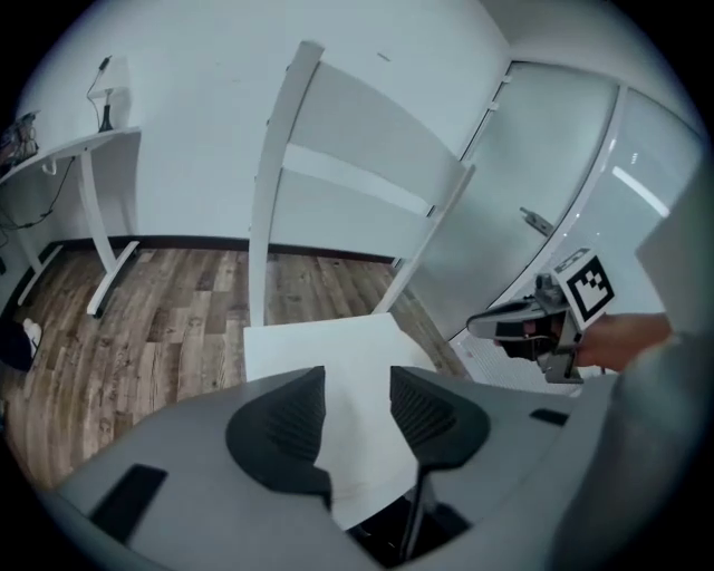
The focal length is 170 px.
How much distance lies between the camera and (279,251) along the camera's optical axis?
123.6cm

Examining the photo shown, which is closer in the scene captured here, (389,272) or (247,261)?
(247,261)

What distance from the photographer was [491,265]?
1.053 m

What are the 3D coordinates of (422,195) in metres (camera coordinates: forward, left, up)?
(0.294, -0.127, 0.176)

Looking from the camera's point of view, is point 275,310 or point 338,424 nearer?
point 338,424

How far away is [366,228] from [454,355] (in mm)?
1387

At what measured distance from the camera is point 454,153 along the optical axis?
3.482 feet

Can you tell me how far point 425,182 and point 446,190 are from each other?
0.065 meters

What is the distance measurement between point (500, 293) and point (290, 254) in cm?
162.5

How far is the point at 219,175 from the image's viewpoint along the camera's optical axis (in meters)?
0.727

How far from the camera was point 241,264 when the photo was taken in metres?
1.014

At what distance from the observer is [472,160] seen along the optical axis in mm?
1029

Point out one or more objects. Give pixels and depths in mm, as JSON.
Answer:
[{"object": "backrest", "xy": [368, 139], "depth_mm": 192}]

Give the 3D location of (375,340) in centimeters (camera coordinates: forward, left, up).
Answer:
(42.5, -4.7, -14.5)

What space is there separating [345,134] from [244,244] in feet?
4.012

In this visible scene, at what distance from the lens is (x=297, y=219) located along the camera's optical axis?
0.239 meters

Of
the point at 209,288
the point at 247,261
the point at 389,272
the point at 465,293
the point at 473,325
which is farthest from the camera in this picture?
the point at 389,272

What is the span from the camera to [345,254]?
150.5cm
